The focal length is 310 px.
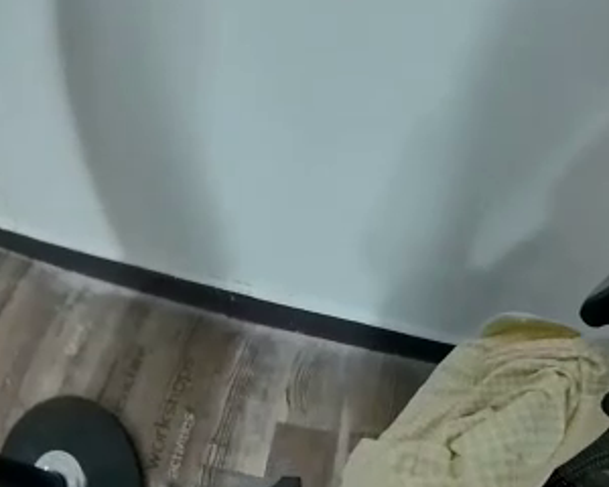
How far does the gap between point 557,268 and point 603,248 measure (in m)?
0.07

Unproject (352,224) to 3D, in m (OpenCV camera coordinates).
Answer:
(0.054, -0.023, 0.371)

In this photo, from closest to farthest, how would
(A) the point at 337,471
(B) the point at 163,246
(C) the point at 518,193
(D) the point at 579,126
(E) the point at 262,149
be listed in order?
1. (D) the point at 579,126
2. (C) the point at 518,193
3. (E) the point at 262,149
4. (A) the point at 337,471
5. (B) the point at 163,246

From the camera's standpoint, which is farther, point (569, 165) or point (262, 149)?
point (262, 149)

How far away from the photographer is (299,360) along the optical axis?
1.706 ft

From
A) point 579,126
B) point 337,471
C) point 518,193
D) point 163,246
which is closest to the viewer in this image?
point 579,126

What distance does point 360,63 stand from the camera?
0.26 metres

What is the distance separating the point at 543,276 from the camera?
31.7 centimetres

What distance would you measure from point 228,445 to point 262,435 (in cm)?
5.4

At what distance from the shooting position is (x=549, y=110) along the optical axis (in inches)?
8.52

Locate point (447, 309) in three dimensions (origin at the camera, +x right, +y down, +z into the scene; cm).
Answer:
(20.3, 9.1, 40.9)

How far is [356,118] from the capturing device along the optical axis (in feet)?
0.96

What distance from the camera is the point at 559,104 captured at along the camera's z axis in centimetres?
20.9

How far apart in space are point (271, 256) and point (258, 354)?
0.611ft

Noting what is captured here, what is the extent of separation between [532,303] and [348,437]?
36.2 cm

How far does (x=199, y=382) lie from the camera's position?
0.49m

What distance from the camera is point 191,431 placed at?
438mm

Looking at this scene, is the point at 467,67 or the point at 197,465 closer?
the point at 467,67

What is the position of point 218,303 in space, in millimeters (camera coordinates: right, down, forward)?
(-149, 96, 555)

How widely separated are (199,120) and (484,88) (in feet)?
0.90

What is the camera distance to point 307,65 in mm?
280

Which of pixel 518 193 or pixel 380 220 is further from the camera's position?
pixel 380 220

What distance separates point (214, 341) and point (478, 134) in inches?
19.54
